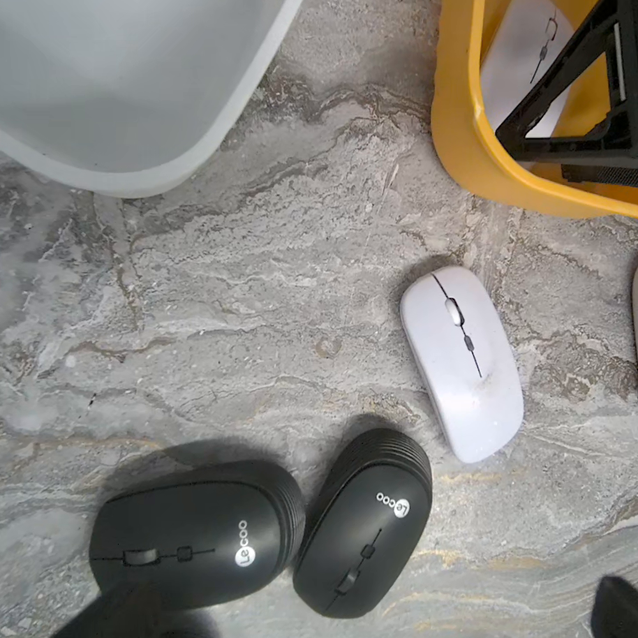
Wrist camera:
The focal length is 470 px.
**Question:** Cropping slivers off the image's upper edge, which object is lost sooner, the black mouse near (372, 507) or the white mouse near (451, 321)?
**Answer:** The white mouse.

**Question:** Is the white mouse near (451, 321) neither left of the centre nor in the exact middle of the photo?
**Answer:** Yes.

